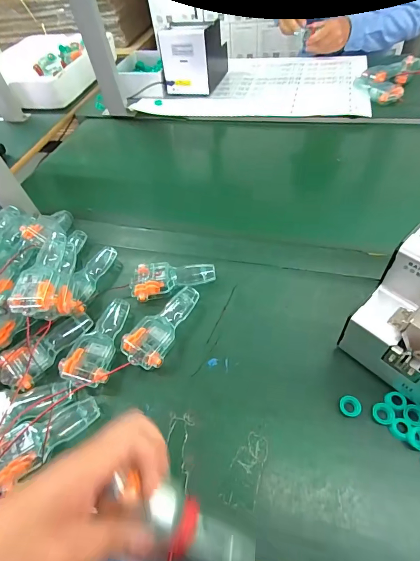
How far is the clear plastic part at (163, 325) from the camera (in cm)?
44.9
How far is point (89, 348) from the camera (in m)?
0.427
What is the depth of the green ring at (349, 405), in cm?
36.7
